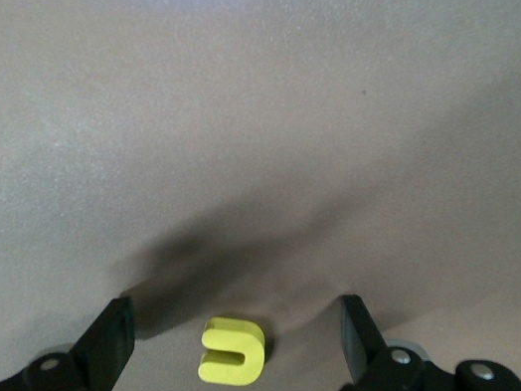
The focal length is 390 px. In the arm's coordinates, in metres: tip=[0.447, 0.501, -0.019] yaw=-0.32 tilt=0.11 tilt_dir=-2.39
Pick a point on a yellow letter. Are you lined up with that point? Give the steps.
Yellow letter: at (233, 361)
Spot straight below the gripper: (237, 304)
Offset right in the image ~ 0.001 m
Offset up in the image ~ -0.011 m
Image right, in the arm's axes = (cos(yaw), sin(yaw)) = (cos(-0.32), sin(-0.32)) = (0.949, -0.315)
Image up, in the arm's axes = (-sin(yaw), cos(yaw)) = (0.315, 0.949)
Move = offset right * image right + offset up * image up = 0.001 * (0.949, -0.315) + (-0.011) * (0.315, 0.949) = (-0.003, -0.011) m
Goal = tip + move = (0.447, 0.501) + (-0.003, -0.011) = (0.444, 0.490) m
Distance to move = sqrt((-0.003)**2 + (-0.011)**2) = 0.011 m
Lined up (within 0.02 m)? 0.011 < 0.02, so yes
